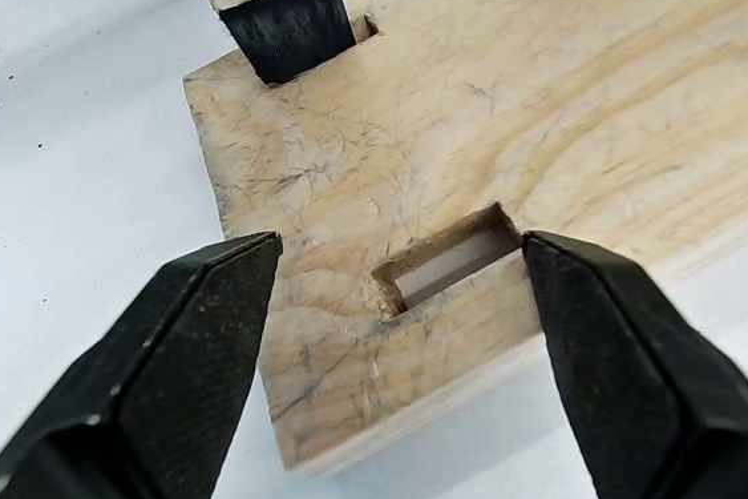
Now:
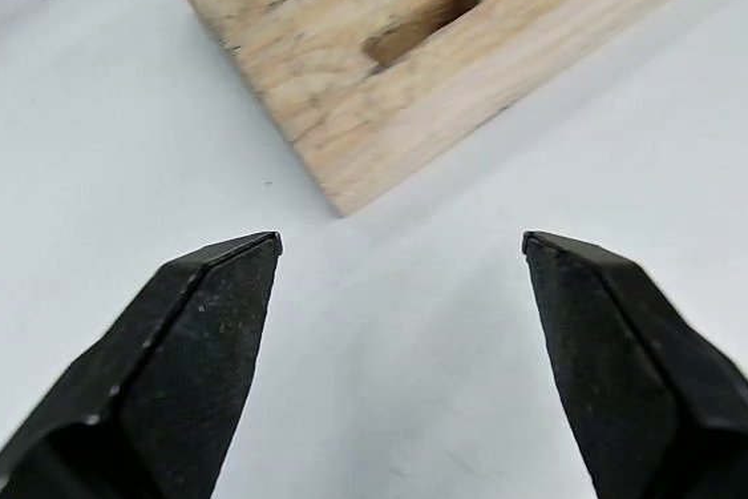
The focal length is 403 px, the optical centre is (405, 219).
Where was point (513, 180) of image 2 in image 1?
[702, 281]
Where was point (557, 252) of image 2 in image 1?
on the gripper
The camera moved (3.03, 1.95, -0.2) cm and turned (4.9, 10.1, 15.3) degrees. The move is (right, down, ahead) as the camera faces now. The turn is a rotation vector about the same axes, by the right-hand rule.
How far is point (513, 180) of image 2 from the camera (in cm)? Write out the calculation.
Match in image 1: (702, 281)
Lens distortion: small
Without the rotation = (702, 281) rotated by (-4.9, -10.1, -15.3) degrees = (616, 244)
Disparity in x = 616 - 513 = 103 px
Pixels from centre = 616 - 405 = 211 px
Depth = (focal length × move right - pixels from centre × move ahead) / disparity = (403 × 3.03 - 211 × (-0.2)) / 103 = (1221.09 - (-42.2)) / 103 = 1263.29 / 103 = 12.3 cm
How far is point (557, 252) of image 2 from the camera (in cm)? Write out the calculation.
Match in image 1: it moves with the camera, so can't triangulate
Depth by eye ≈ 8.2 cm
